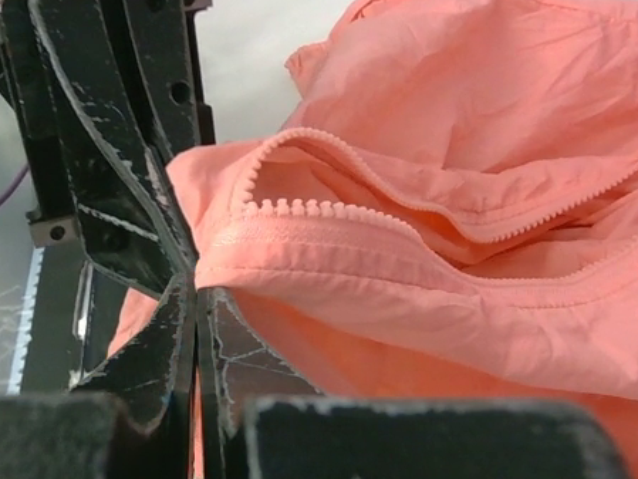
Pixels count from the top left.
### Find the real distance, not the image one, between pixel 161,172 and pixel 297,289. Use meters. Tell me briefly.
A straight line from pixel 161,172 to pixel 297,289 would be 0.073 m long.

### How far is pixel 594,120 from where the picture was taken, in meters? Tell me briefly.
The camera is separated from pixel 594,120 by 0.365 m.

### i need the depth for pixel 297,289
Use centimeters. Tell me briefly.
From the lens, pixel 297,289 is about 14.3 cm away.

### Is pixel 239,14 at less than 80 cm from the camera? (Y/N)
Y

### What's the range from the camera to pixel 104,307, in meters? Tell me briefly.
The camera is separated from pixel 104,307 by 0.448 m.

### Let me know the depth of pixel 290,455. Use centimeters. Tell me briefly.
Along the camera's viewing axis, pixel 290,455 is 3.3 cm out.

